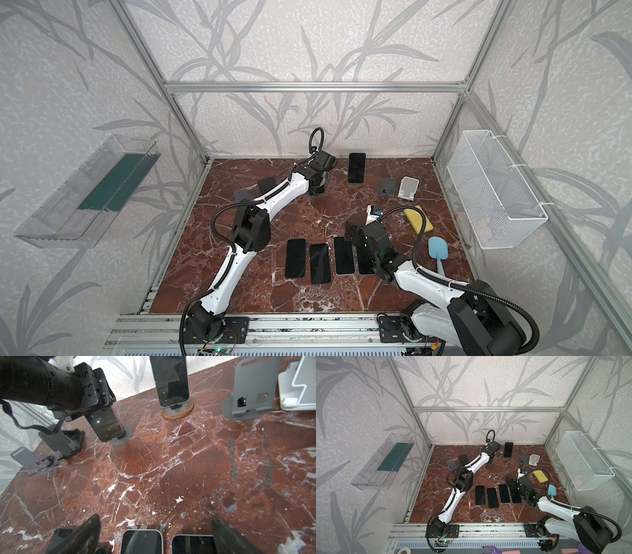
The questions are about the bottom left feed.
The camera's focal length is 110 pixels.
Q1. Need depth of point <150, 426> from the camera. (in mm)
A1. around 323 millimeters

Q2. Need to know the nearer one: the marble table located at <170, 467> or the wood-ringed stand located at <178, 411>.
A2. the marble table

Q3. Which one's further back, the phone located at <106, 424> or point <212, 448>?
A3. the phone located at <106, 424>

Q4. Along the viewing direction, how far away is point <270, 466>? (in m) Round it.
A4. around 0.17 meters

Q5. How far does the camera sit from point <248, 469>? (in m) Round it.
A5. around 0.18 meters

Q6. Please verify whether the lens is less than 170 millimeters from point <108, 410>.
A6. no

